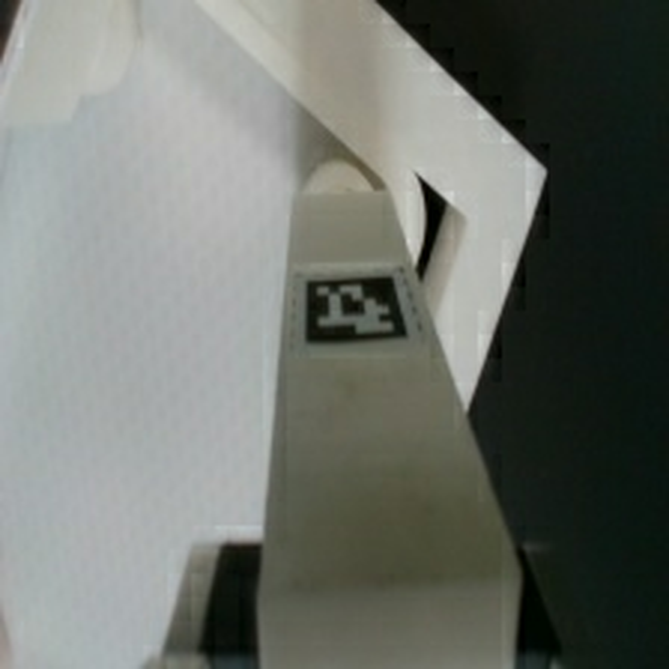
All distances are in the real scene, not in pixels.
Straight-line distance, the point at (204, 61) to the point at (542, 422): 16.3 cm.
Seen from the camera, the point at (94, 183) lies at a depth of 18.5 cm.
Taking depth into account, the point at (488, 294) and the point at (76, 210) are 15.9 cm apart.
